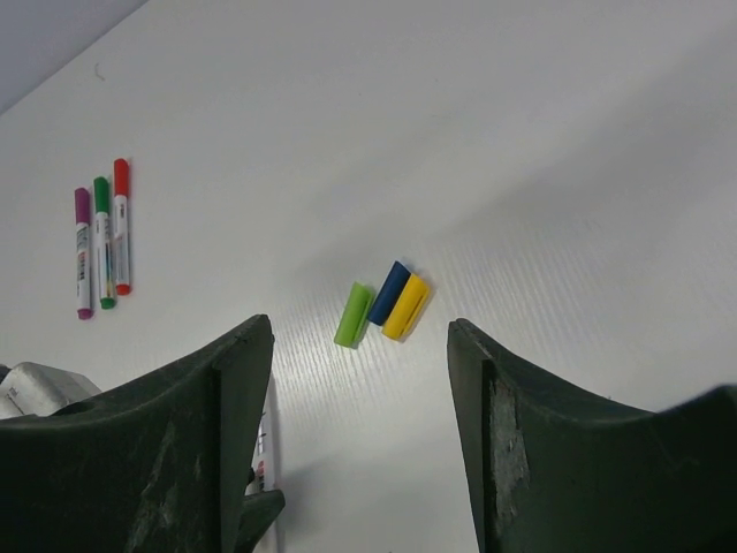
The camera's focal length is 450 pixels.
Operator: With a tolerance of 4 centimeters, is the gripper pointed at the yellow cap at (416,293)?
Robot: No.
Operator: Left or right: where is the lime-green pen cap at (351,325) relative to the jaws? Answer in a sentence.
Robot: To center on the lime-green pen cap at (351,325), the arm must translate left.
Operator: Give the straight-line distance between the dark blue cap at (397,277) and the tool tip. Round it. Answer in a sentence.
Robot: The straight-line distance between the gripper tips and the dark blue cap at (397,277) is 14 centimeters.
